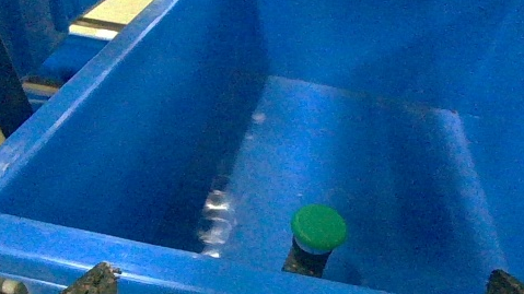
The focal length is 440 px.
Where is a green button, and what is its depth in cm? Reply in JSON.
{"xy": [319, 228], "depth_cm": 29.5}
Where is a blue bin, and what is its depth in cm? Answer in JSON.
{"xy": [274, 89], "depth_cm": 58.5}
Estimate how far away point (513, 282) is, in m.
0.09
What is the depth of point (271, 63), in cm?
60.2
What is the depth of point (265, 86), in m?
0.59
